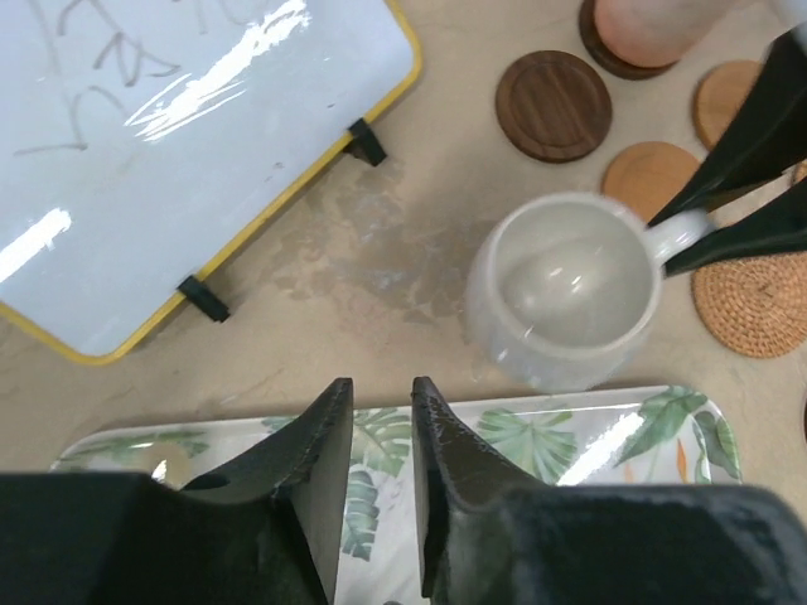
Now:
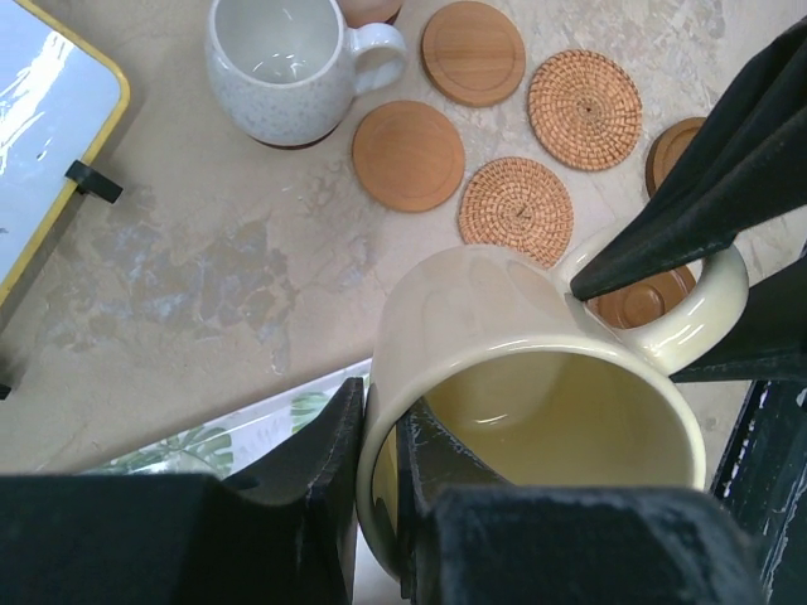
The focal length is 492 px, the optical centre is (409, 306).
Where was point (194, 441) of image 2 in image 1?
[378, 422]
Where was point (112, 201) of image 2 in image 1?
[375, 164]
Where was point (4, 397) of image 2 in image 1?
[222, 321]
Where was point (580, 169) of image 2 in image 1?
out of view
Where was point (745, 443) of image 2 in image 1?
out of view
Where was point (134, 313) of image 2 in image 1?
[354, 277]
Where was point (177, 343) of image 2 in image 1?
[385, 318]
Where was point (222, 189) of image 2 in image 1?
[469, 182]
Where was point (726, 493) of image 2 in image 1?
out of view
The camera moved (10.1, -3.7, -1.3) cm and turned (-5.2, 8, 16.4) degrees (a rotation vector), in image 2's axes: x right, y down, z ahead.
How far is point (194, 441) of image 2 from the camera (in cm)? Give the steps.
Match in image 1: (378, 422)
Lens distortion: small
Without the rotation = (378, 422) rotated by (5.2, -8, -16.4) degrees = (338, 391)
Shift in x = 338 - 194 = 144 px
Pixels from centre = 338 - 409 = -71 px
Depth = (focal length × move right - pixels from centre × move ahead) / shift = (492 × 10.1 - (-71) × (-1.3)) / 144 = (4969.2 - 92.3) / 144 = 4876.9 / 144 = 33.9 cm
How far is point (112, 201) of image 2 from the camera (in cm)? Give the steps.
Match in image 1: (375, 164)
Lens distortion: small
Without the rotation = (375, 164) rotated by (5.2, -8, -16.4) degrees = (256, 137)
Shift in x = 256 - 112 = 144 px
Pixels from centre = 256 - 409 = -153 px
Depth = (focal length × move right - pixels from centre × move ahead) / shift = (492 × 10.1 - (-153) × (-1.3)) / 144 = (4969.2 - 198.9) / 144 = 4770.3 / 144 = 33.1 cm
